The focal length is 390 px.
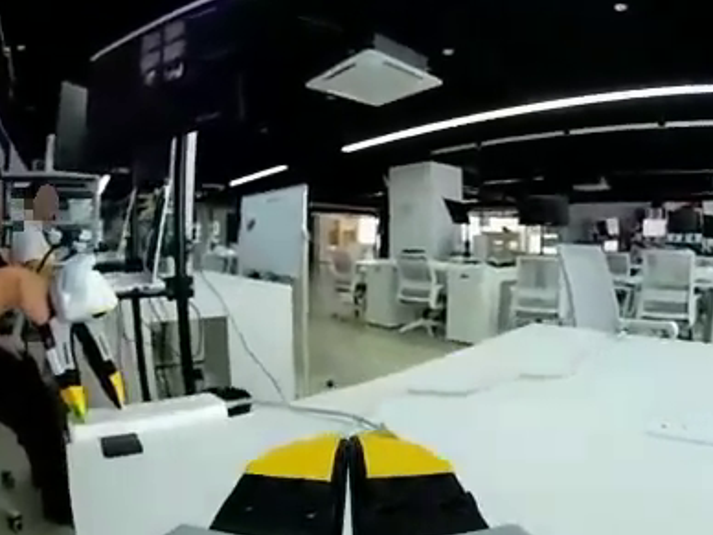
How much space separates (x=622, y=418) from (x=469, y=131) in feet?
16.178

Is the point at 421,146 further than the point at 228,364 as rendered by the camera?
Yes

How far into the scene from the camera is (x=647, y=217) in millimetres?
4146

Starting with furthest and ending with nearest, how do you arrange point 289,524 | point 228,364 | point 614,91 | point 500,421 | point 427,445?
point 614,91 → point 228,364 → point 500,421 → point 427,445 → point 289,524

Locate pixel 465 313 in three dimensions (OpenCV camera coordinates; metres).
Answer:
(1.056, 0.446, 3.632)

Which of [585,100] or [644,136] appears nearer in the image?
[585,100]

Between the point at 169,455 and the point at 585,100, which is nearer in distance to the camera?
the point at 169,455

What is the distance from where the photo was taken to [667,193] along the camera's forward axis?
396.0 centimetres

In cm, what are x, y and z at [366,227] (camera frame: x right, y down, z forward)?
(13.2, -52.8, 504.8)

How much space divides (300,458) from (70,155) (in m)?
1.452

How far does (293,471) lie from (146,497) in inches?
12.32

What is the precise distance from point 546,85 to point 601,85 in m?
0.613

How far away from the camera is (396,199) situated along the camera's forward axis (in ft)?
16.046

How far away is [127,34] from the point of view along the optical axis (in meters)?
0.811

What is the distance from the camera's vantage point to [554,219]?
386.1 centimetres

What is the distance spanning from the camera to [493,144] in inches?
192.10

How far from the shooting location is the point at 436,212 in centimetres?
472.6

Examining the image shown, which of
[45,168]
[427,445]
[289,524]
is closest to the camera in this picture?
[289,524]

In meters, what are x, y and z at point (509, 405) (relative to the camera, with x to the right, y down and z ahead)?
(0.229, 0.206, 0.521)

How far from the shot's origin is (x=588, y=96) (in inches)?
124.57

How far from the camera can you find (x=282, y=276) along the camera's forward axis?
2590mm

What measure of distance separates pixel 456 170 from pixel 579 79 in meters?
2.192

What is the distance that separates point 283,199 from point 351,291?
2546mm
